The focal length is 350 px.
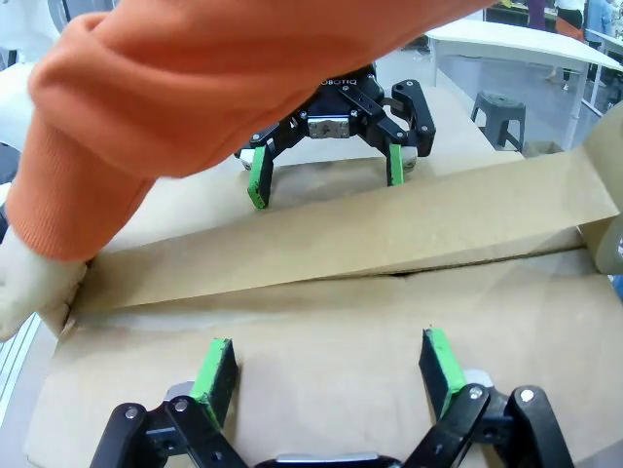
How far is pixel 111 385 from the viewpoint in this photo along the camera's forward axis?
0.145 m

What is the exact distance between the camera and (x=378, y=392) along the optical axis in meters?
0.132

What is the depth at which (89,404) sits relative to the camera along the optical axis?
13.7 cm

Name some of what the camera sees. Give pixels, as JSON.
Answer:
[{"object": "brown tape strip", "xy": [389, 233]}]

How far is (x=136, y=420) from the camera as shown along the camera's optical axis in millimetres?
85

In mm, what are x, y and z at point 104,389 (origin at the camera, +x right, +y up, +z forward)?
(-98, -70, 143)

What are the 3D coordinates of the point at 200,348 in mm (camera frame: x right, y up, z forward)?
(-50, -49, 159)

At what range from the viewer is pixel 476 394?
0.287 feet

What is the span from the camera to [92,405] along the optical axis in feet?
0.447

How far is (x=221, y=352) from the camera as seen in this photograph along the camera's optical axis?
0.128 meters

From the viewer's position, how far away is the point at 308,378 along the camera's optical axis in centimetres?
14.0
